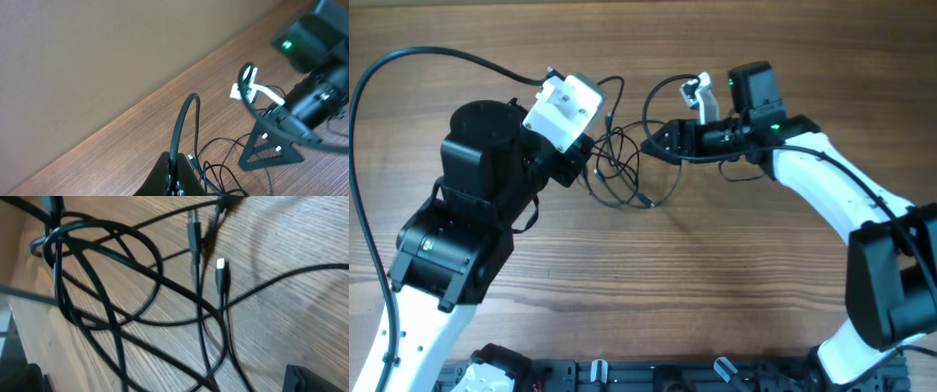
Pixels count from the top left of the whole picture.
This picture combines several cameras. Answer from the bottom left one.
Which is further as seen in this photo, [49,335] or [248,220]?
[49,335]

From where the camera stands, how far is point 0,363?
2567mm

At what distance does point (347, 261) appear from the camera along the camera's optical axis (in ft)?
0.602

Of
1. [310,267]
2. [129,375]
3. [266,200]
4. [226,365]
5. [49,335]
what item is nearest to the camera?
[310,267]

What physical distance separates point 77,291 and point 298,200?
0.368 m

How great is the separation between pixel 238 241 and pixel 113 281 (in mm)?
201

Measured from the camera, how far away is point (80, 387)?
448 millimetres

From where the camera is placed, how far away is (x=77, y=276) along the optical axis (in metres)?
0.487

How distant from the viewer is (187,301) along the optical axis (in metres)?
0.287

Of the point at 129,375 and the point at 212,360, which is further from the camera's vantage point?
the point at 129,375

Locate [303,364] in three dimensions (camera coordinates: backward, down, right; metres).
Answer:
(-0.202, 0.045, 0.083)

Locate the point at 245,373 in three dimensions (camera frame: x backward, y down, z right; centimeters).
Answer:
(-23.5, 5.9, 5.3)

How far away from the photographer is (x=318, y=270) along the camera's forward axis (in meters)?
0.196

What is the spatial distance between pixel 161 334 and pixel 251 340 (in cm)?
10.7

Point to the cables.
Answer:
(57, 245)

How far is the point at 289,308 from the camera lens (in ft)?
0.690

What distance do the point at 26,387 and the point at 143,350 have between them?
0.837ft

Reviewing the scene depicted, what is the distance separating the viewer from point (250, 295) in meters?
0.235

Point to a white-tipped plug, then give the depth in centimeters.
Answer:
(220, 269), 25.1 centimeters
